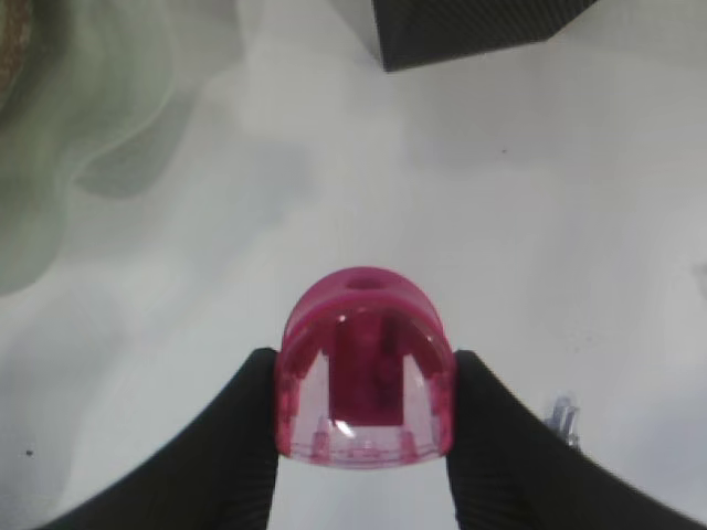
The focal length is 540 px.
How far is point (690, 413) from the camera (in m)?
0.24
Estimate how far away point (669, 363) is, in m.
0.24
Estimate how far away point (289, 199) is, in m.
0.23
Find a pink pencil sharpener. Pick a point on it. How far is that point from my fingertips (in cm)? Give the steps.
Where the fingertips would meet: pixel (364, 390), depth ≈ 12.0 cm
Pink pencil sharpener: pixel (367, 367), depth ≈ 10.3 cm
Ahead = object depth - fingertip depth = 10.3 - 12.0 = -1.7 cm
Right of the fingertips ≈ 0.0 cm
Down from the fingertips ≈ -0.9 cm
Total distance = √(ahead² + right² + down²) = √((-1.7)² + 0.0² + (-0.9)²) = 1.9 cm
